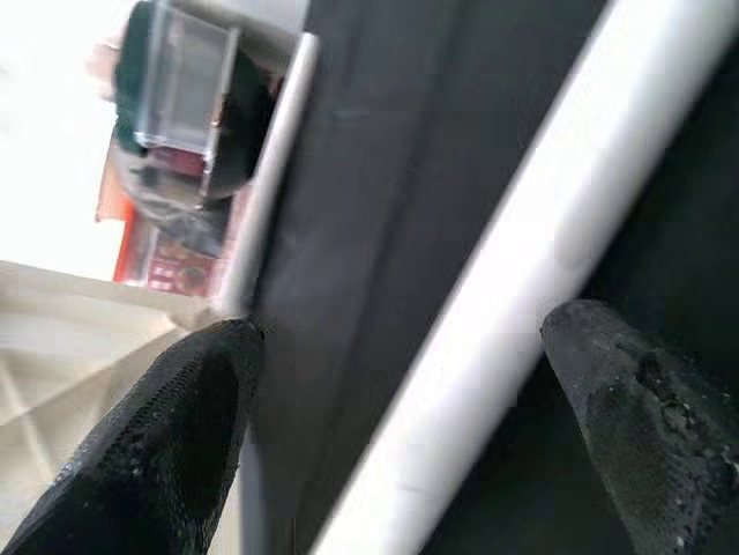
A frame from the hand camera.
1. What's the distance to the leg at (508, 266) from the camera position? In cm, please.
10.9 centimetres.
2. Is point (392, 133) more remote from the camera than point (583, 139)?
Yes.
3. Depth of point (536, 261) from the viewer? In cm, please.
10.6 centimetres.
4. Give me the direct distance from point (666, 177) to the leg at (508, 266). In cm, please.
4.1 centimetres.
